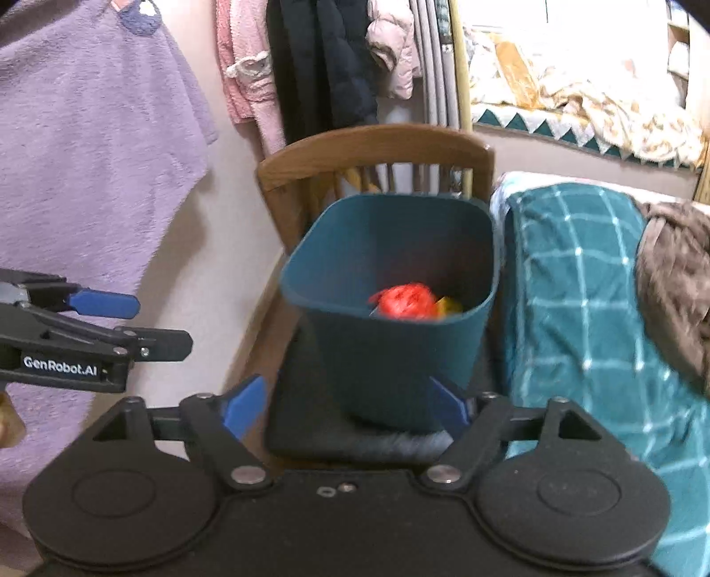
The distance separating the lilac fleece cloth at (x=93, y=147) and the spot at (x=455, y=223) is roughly 61.7 centimeters.
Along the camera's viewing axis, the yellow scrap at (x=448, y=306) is 49.4 centimeters out.
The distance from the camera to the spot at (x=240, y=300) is 115.1 centimeters.
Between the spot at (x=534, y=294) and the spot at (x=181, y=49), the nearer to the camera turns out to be the spot at (x=534, y=294).
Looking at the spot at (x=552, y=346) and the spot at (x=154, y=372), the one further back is the spot at (x=154, y=372).
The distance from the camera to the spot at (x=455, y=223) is 41.7 centimeters.
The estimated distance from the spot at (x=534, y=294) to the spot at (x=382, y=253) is 26.1 centimeters.
